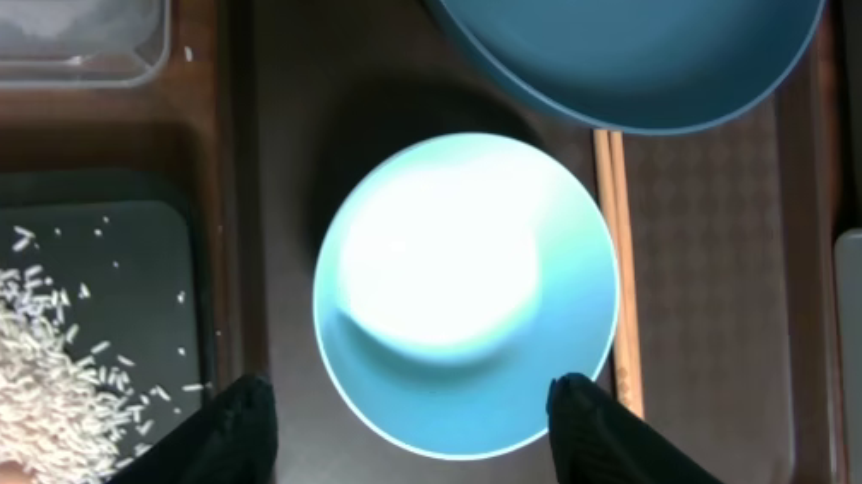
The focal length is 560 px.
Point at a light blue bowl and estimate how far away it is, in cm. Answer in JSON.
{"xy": [445, 365], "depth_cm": 24.4}
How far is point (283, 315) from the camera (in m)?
0.231
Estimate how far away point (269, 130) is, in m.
0.232
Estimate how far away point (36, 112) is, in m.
0.210
